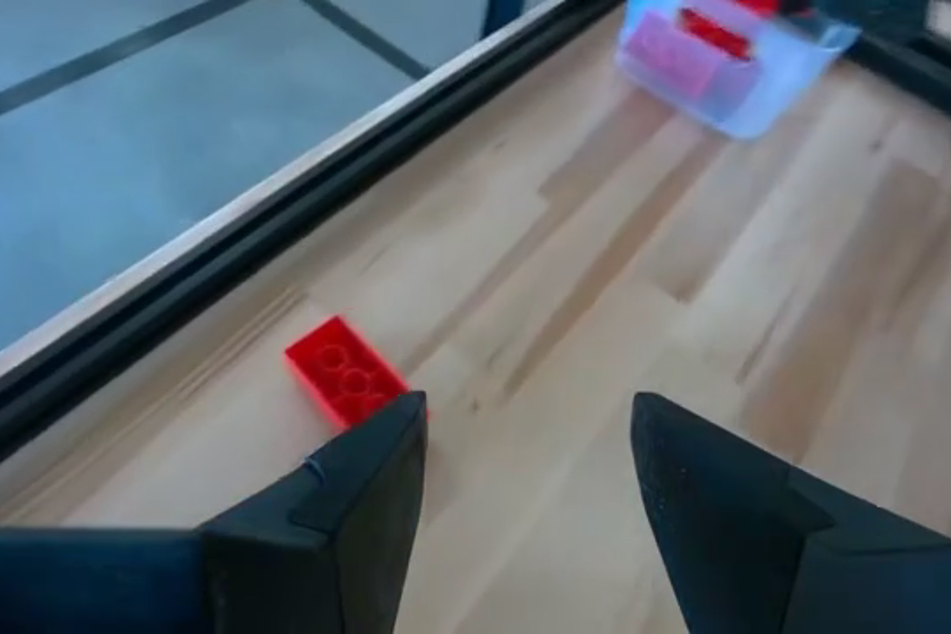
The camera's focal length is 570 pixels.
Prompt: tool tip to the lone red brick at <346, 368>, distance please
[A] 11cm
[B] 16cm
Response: [B] 16cm

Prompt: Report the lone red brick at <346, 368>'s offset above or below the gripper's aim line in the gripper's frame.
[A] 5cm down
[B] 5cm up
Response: [A] 5cm down

